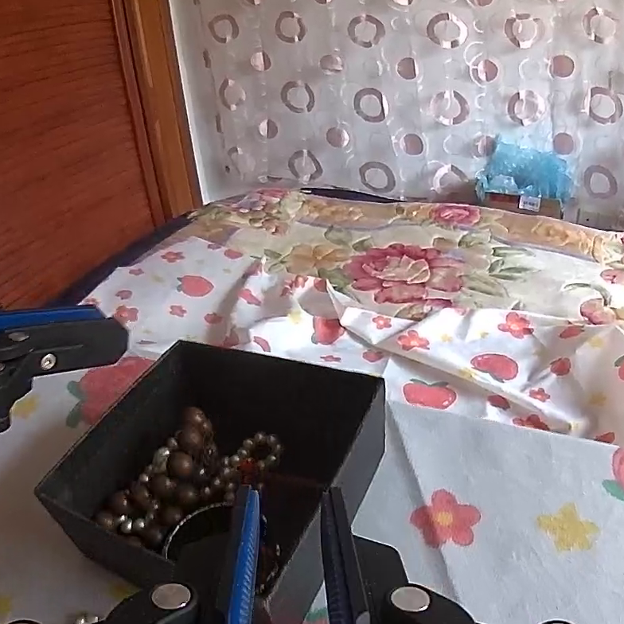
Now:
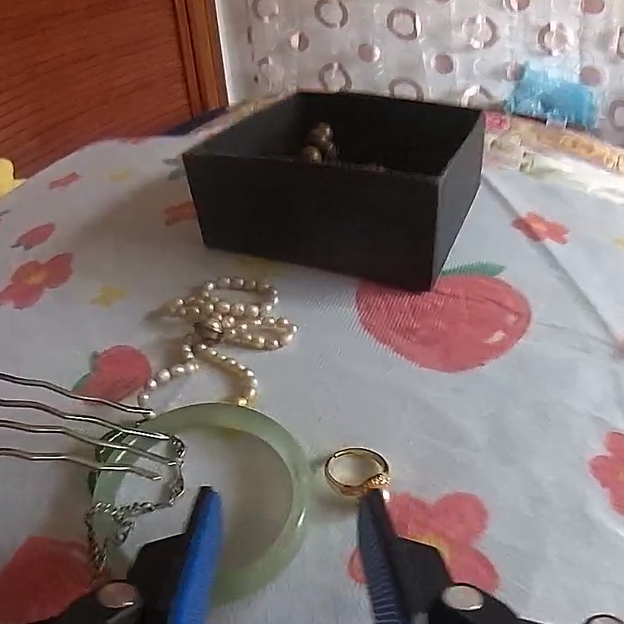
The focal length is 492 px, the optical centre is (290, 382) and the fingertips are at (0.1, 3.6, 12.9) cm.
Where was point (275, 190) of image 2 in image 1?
[111, 560]
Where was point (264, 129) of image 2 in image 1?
[131, 425]
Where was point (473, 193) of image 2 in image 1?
[376, 464]
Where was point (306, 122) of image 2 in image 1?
[182, 401]
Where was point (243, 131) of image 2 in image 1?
[114, 428]
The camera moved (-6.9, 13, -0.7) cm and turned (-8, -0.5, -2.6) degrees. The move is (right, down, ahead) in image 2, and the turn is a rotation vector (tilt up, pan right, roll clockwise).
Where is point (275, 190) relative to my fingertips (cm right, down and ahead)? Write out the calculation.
Match in image 1: (111, 560)
Lens distortion: too large to triangulate
Depth by eye ≈ 21.0 cm
Right of the camera ≈ -0.7 cm
Down from the camera ≈ -8.6 cm
From the fingertips = (right, down, depth) − fingertips = (-0.7, -8.6, 21.0) − (0.1, 3.6, 12.9) = (-0.8, -12.2, 8.1) cm
If I closed now, would that point be between the fingertips? no
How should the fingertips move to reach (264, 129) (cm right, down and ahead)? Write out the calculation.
Match in image 1: (131, 425)
Lens distortion: too large to triangulate
Depth by eye ≈ 26.7 cm
Right of the camera ≈ -1.5 cm
Down from the camera ≈ -15.2 cm
From the fingertips = (right, down, depth) − fingertips = (-1.5, -15.2, 26.7) − (0.1, 3.6, 12.9) = (-1.6, -18.8, 13.8) cm
If I closed now, would that point be between the fingertips? no
